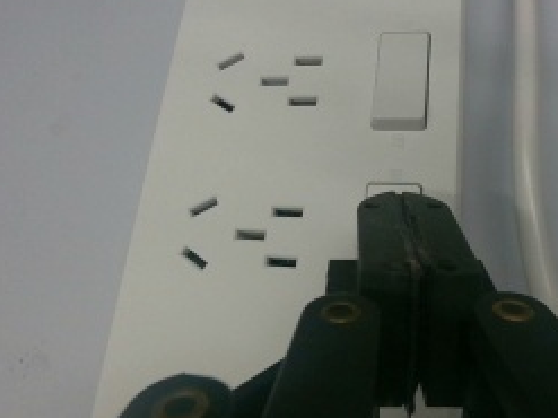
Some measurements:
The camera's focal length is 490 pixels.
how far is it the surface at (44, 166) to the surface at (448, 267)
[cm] 15.8 cm.
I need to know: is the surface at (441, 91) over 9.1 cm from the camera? Yes.
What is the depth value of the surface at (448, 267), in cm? 7.3 cm.
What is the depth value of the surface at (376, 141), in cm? 12.3 cm.
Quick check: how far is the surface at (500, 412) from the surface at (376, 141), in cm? 7.7 cm.
